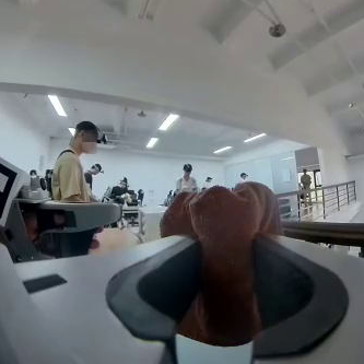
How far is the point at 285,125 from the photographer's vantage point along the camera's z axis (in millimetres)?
2751

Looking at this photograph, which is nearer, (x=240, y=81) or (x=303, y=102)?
(x=240, y=81)

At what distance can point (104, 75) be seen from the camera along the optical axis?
1.627 meters

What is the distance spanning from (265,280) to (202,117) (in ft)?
7.662

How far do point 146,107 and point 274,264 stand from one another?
2.158 meters

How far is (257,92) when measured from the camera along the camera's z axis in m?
2.482

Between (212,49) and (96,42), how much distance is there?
1.761 metres

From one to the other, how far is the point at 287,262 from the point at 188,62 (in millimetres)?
2598

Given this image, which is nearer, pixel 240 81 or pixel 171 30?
pixel 171 30

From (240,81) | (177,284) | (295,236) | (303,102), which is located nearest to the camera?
(177,284)

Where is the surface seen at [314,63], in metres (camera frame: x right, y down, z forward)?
(2.685, -2.473, 2.135)

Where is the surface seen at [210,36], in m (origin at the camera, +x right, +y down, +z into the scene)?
(0.338, -2.466, 2.130)

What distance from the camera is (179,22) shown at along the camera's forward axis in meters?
1.899

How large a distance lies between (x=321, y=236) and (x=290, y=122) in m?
3.232

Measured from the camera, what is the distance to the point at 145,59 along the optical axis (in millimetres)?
1795

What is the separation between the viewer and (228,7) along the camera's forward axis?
5.075 feet

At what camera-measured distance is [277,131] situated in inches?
103.98

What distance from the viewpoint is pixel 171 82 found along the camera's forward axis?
1.916m

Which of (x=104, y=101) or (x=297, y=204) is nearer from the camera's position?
(x=104, y=101)

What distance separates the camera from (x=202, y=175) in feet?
20.740

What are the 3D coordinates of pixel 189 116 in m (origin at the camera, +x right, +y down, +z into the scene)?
(0.079, -0.903, 2.180)

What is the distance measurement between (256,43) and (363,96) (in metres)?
3.457

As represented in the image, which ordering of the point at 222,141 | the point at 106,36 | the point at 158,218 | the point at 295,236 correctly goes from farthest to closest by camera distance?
the point at 222,141
the point at 106,36
the point at 158,218
the point at 295,236
